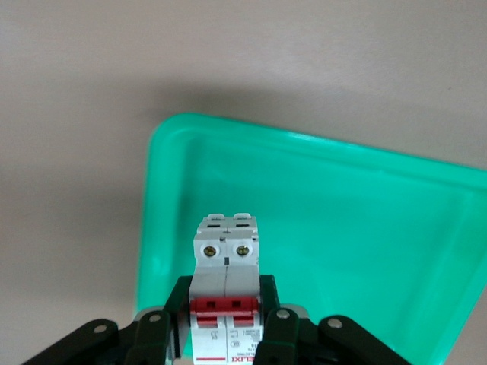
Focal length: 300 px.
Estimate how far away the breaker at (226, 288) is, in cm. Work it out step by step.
Physical size: about 3.5 cm
Endpoints: (188, 290), (260, 287)
Size in pixels = sqrt((260 - 188)^2 + (290 - 287)^2) = 72 px
Distance = focal length * physical size / size in pixels = 300 * 3.5 / 72 = 14.6 cm
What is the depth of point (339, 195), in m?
0.29
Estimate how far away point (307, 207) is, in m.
0.30
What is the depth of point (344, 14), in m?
0.24
